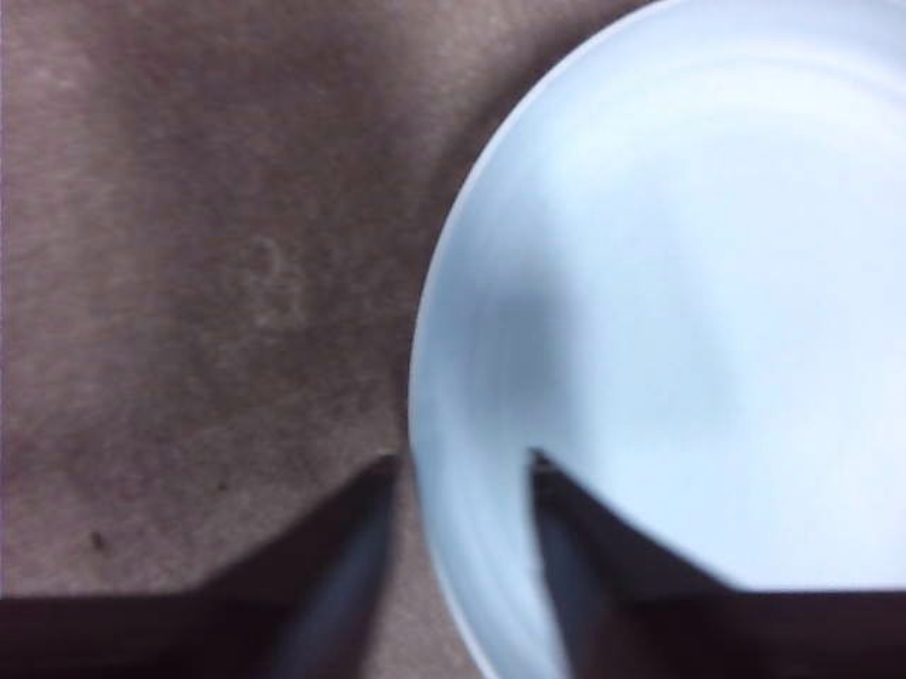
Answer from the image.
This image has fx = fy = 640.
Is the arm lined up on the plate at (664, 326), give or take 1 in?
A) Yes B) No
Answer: B
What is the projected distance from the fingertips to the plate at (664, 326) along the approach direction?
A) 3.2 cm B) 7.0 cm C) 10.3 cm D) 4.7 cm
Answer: D
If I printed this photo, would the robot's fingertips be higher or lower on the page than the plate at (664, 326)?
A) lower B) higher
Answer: A
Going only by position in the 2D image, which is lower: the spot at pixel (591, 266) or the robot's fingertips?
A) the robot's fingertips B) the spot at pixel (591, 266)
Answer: A
